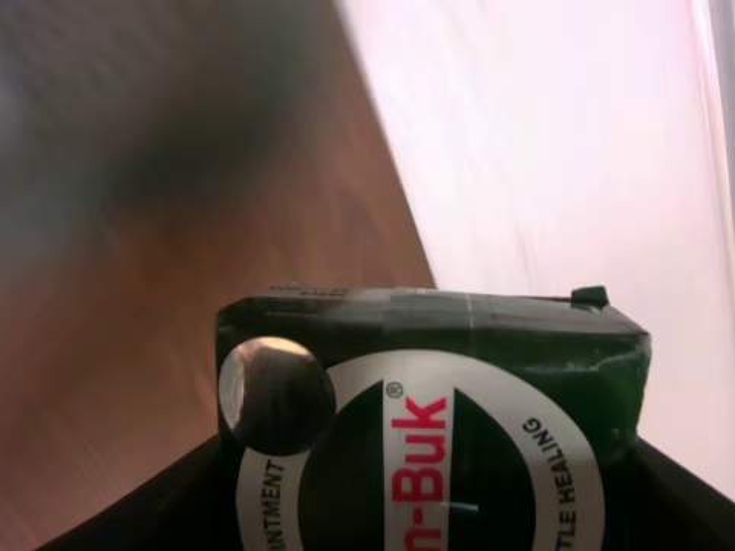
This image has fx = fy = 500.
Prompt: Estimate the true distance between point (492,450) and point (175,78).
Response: 45.8 centimeters

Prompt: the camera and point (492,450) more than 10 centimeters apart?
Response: no

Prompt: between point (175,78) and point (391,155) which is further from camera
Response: point (391,155)

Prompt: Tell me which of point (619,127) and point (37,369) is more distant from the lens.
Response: point (619,127)

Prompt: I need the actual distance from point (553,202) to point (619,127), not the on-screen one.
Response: 10.4 centimeters

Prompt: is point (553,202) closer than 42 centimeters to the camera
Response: no

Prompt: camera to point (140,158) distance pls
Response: 42.1 centimeters

